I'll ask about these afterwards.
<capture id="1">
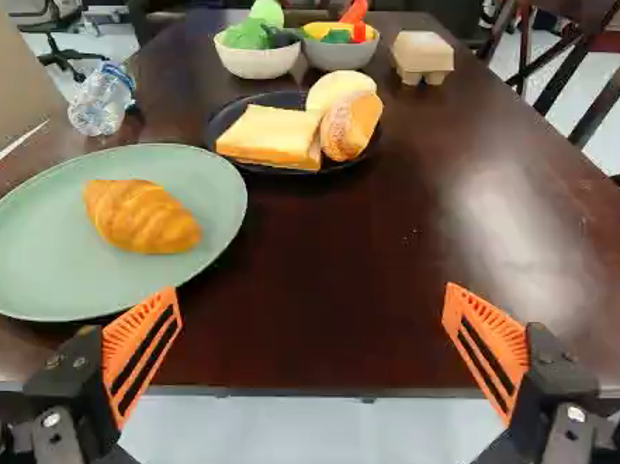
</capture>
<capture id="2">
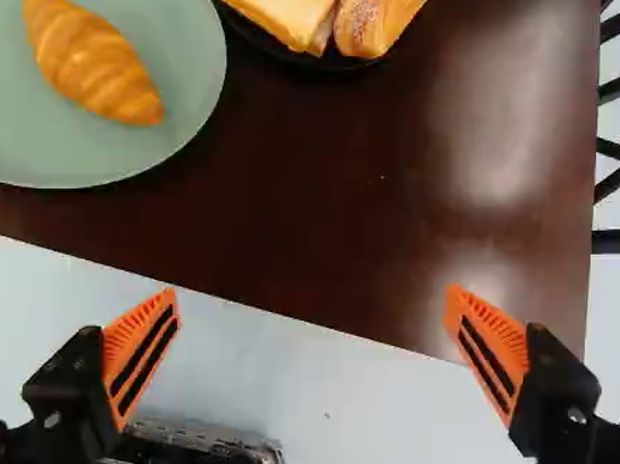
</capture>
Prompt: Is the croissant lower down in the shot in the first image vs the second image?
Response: Yes

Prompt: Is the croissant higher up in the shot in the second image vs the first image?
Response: Yes

